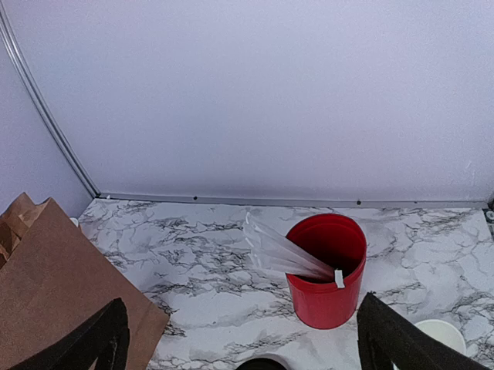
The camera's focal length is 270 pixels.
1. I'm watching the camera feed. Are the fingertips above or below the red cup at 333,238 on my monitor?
The fingertips appear below the red cup at 333,238 in the picture.
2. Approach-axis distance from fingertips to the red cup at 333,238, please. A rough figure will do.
Looks like 22cm.
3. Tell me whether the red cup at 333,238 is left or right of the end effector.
The answer is right.
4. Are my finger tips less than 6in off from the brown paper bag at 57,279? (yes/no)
No
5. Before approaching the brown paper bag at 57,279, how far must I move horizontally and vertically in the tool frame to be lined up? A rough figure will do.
It's 21cm to the left and 11cm down in the gripper's frame.
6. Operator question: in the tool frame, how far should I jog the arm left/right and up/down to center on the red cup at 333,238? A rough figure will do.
The alignment correction needed for the red cup at 333,238 in the end effector's frame is 13cm to the right and 13cm down.
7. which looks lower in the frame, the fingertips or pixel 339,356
Pixel 339,356 is lower in the frame.
